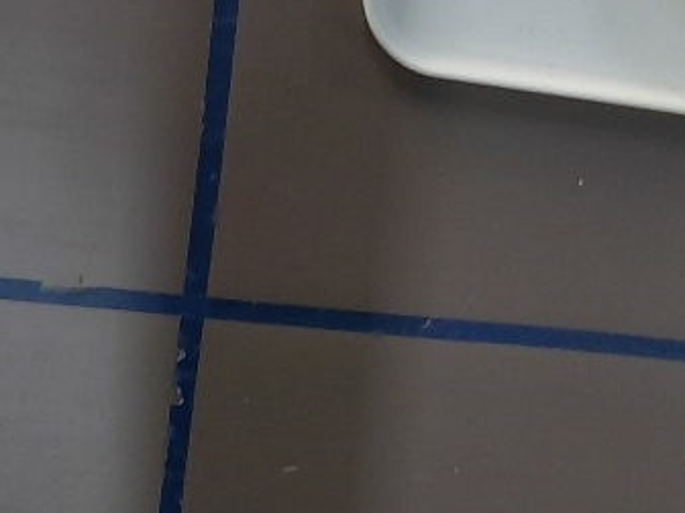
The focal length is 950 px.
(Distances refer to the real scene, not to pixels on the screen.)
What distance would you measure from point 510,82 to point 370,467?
0.590ft

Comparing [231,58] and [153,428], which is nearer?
[231,58]

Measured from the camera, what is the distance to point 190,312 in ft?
1.306

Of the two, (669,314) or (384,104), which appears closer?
(384,104)

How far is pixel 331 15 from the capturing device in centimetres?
37.2

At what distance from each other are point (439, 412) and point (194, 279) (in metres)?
0.125

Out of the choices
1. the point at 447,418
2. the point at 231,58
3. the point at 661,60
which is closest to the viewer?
the point at 231,58

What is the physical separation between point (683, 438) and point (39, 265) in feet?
0.972

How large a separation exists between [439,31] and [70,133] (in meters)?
0.152

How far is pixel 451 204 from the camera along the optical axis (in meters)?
0.402

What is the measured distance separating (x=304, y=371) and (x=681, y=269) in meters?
0.167

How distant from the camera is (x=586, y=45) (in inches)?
15.27

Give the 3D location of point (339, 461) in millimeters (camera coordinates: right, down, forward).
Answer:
(-2, 92, 429)

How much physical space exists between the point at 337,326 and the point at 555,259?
0.097 meters

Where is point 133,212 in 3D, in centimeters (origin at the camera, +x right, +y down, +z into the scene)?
(-8.6, -1.8, 38.2)

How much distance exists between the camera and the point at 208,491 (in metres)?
0.424

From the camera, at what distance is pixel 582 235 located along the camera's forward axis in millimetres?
414

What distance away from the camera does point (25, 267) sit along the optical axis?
381 millimetres

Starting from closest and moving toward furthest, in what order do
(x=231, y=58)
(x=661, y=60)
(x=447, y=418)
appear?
(x=231, y=58) → (x=661, y=60) → (x=447, y=418)

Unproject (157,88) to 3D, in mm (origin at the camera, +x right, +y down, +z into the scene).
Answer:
(-73, -67, 369)

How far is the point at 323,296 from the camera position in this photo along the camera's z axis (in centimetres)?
40.5

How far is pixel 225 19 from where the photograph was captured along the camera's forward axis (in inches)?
14.38

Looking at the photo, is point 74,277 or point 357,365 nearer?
point 74,277
